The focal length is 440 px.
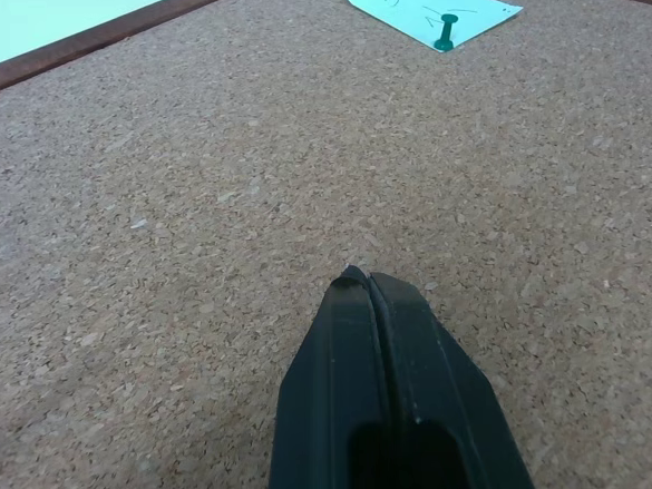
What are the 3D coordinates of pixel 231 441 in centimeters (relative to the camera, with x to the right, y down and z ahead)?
(-1.9, 3.9, 8.5)

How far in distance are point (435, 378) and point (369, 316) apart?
0.018m

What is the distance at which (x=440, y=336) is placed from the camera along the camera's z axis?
0.074 m

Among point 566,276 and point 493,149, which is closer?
point 566,276

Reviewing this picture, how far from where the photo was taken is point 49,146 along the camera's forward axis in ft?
0.490

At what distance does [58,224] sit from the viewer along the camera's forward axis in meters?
0.125

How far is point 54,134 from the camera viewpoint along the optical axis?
0.505 feet

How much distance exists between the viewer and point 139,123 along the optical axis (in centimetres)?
15.5

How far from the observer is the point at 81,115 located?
16.1cm

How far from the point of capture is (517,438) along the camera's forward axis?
0.083 meters

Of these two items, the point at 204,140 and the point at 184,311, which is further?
the point at 204,140

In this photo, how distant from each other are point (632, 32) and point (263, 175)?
6.61 inches

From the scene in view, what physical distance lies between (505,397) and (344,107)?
108 mm

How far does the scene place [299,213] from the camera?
0.123 meters

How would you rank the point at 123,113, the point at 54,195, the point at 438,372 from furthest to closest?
1. the point at 123,113
2. the point at 54,195
3. the point at 438,372

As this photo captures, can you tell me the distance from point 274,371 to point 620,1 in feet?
0.741

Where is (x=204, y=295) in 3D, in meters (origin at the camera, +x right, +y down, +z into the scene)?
(-0.030, 0.013, 0.107)
